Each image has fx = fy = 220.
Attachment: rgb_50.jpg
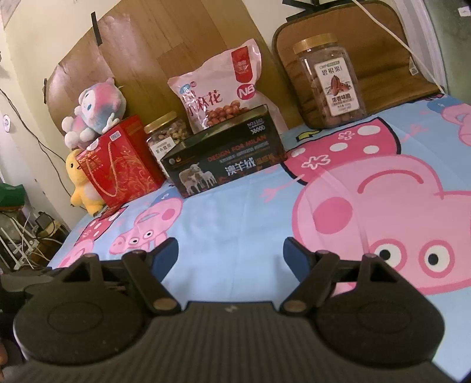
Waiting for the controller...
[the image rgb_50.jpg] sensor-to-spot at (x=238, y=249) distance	223 millimetres
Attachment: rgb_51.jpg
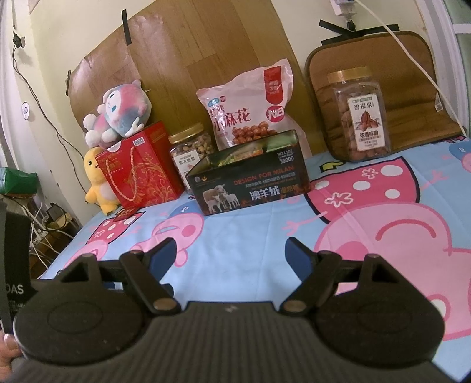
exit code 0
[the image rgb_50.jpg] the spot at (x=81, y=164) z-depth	530 millimetres
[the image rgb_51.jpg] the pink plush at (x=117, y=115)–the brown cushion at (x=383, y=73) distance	661 millimetres
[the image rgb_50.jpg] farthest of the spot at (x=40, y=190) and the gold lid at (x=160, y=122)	the spot at (x=40, y=190)
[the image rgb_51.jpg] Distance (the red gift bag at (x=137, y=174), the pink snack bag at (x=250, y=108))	327 millimetres
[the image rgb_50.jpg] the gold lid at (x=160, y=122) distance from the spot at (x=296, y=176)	335 millimetres
